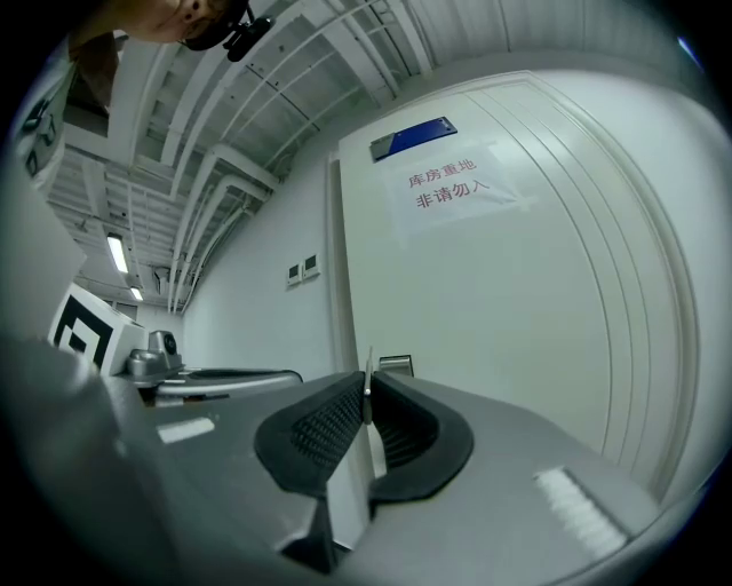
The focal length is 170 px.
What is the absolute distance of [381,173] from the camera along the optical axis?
1.583 ft

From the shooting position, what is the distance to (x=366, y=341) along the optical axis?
1.336 feet

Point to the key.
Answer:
[367,374]

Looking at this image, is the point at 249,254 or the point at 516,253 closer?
the point at 516,253

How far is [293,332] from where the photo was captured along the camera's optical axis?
0.635 meters

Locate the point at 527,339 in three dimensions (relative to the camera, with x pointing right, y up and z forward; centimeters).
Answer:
(29.3, -9.4, 25.1)

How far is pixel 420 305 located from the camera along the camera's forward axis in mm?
367

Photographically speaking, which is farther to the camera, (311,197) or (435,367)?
(311,197)

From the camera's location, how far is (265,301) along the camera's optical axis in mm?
784

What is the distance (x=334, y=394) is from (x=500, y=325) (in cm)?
33.9

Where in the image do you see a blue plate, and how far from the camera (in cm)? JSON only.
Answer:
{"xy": [411, 137], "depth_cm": 45.5}

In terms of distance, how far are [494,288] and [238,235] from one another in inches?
68.96

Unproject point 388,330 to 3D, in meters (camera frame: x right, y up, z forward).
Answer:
(0.040, -0.094, 0.388)

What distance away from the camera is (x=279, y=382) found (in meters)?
0.114

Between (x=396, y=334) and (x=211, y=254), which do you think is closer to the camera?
(x=396, y=334)

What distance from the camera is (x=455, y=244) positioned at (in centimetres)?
35.5

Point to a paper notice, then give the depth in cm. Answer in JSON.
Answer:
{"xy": [454, 187], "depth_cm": 37.4}

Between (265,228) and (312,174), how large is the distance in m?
0.446

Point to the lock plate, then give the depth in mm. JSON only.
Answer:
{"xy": [396, 364], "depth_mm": 357}

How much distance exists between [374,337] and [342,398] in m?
0.330

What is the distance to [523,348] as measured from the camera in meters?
0.251
